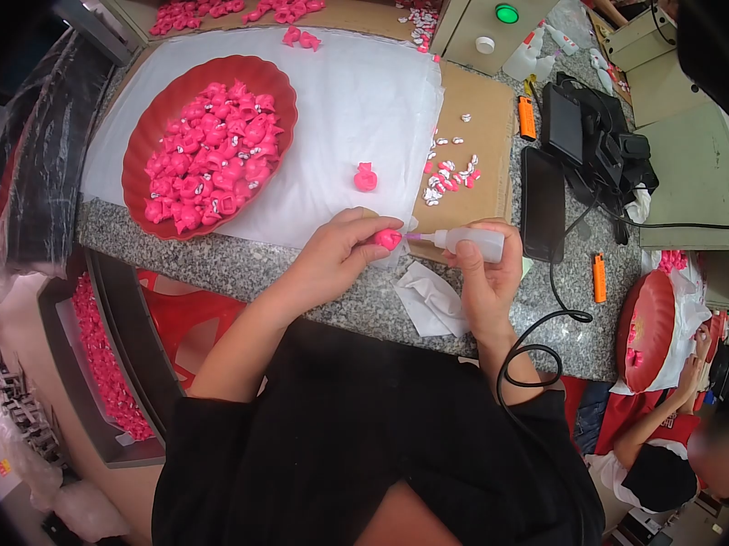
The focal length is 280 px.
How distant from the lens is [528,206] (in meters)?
0.321

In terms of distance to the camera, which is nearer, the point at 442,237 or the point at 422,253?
the point at 442,237

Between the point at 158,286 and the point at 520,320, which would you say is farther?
the point at 158,286

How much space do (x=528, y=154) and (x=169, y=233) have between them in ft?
1.552

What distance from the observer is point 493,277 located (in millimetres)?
235

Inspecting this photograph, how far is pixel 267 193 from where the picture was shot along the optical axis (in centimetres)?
30.6

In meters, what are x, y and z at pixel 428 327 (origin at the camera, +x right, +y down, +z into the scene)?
(0.077, 0.065, 0.325)

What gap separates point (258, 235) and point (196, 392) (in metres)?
0.201

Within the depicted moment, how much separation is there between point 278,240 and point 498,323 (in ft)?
0.837

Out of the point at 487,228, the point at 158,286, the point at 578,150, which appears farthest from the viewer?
the point at 158,286

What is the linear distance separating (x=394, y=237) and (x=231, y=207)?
178 millimetres

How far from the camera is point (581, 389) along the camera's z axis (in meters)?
0.669

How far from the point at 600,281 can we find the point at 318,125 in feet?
1.555

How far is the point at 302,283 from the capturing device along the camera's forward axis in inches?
9.59

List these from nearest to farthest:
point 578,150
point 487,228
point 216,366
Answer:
point 487,228 < point 216,366 < point 578,150

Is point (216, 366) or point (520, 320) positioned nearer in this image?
point (216, 366)

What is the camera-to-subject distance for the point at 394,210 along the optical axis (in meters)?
0.307

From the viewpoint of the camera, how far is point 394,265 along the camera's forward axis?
0.317 meters

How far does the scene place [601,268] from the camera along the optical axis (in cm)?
33.0

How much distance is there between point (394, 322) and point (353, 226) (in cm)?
13.4

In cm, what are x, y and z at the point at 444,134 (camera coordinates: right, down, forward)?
(9.9, -17.8, 31.4)

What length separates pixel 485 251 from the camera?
0.737 ft

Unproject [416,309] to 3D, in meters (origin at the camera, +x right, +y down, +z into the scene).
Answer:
(0.062, 0.043, 0.325)
